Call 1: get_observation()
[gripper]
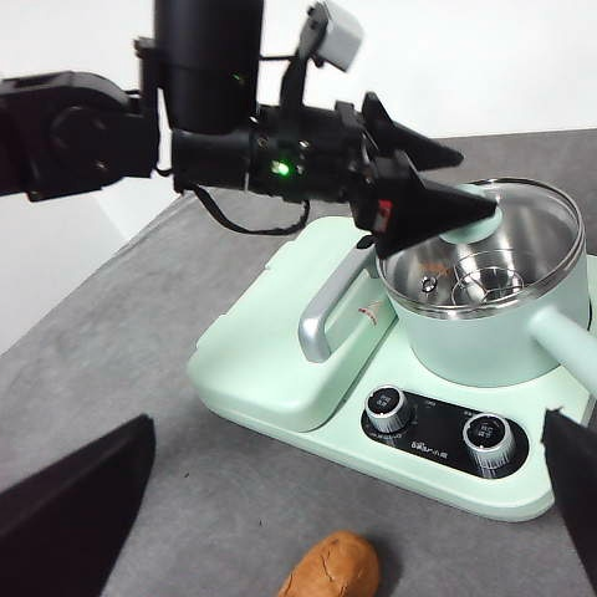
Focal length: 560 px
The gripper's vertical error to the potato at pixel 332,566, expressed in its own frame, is 9 inches down.
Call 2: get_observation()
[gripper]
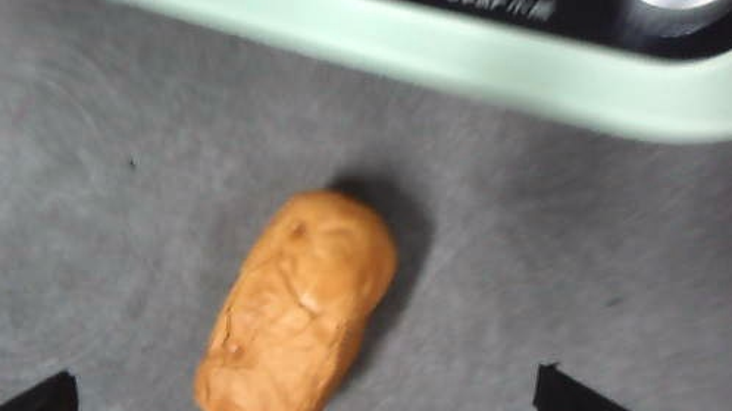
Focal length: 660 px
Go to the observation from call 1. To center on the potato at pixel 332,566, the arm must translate left.
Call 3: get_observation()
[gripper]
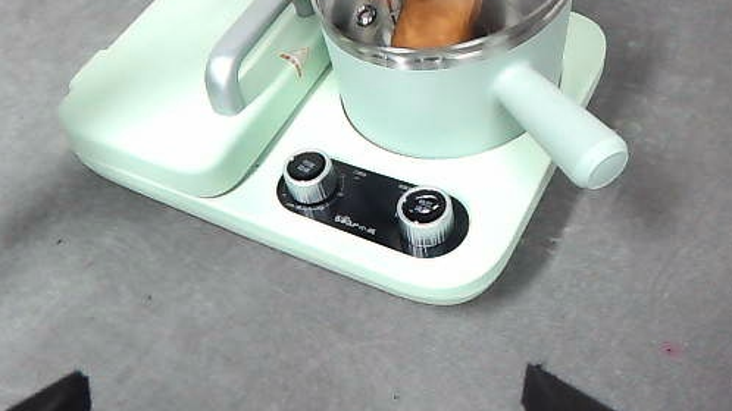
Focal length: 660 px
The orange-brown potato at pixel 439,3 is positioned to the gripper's right.
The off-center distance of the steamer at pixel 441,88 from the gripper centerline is 3 inches to the right.
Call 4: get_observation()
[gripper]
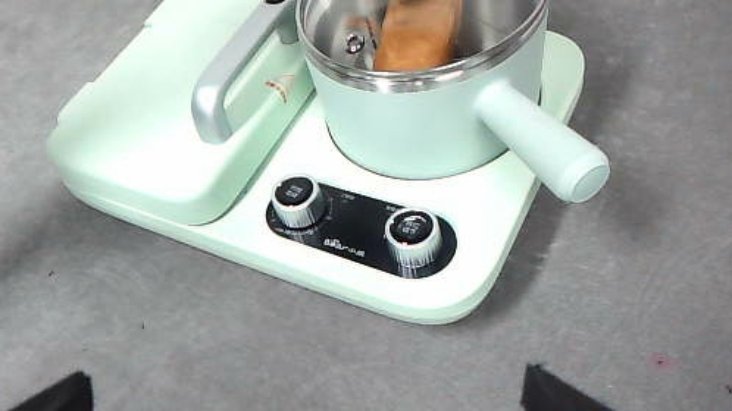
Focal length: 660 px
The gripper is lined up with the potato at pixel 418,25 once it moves 3 inches to the right and 2 inches up.
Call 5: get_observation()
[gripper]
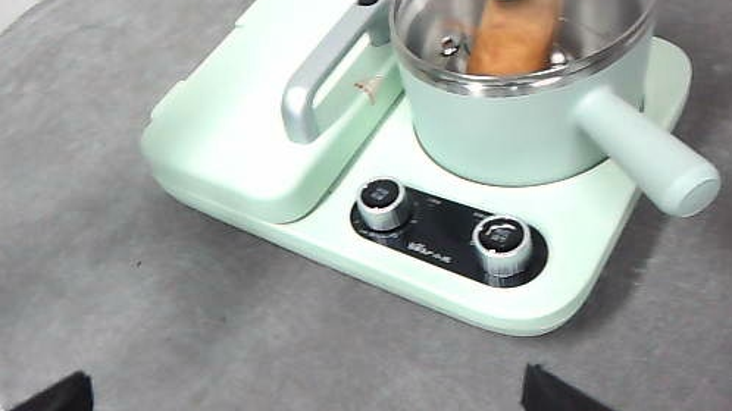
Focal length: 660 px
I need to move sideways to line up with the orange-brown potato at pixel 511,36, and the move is 5 inches to the right.
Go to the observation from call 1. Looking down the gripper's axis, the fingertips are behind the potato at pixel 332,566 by 7 inches.
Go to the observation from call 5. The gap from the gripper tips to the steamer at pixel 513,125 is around 12 inches.
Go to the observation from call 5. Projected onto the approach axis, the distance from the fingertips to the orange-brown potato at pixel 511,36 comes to 12 inches.
